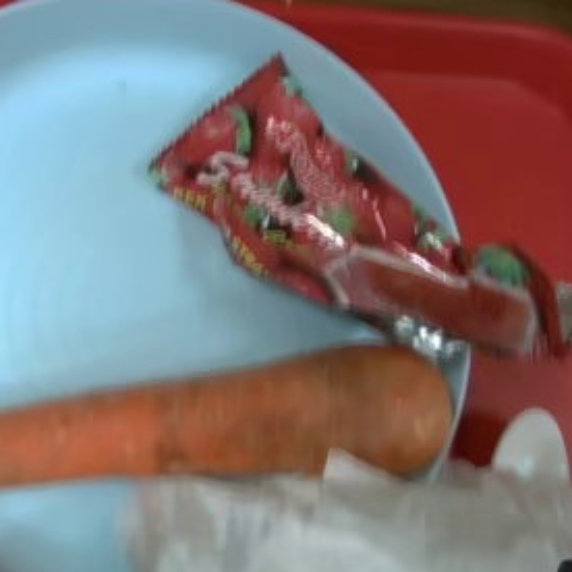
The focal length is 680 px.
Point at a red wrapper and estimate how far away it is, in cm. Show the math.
Location: (330, 233)
Edges: (201, 116), (516, 355)
Size in pixels = sqrt((516 - 201)^2 + (355 - 116)^2) = 395 px
Physical size ≈ 11.6 cm
Distance = focal length * physical size / size in pixels = 680 * 11.6 / 395 = 20.0 cm
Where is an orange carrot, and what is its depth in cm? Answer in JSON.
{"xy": [357, 398], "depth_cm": 17.2}
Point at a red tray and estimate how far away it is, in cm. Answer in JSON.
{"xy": [519, 110], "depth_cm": 24.3}
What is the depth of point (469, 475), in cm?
18.0
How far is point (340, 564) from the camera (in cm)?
14.6
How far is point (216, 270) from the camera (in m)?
0.206
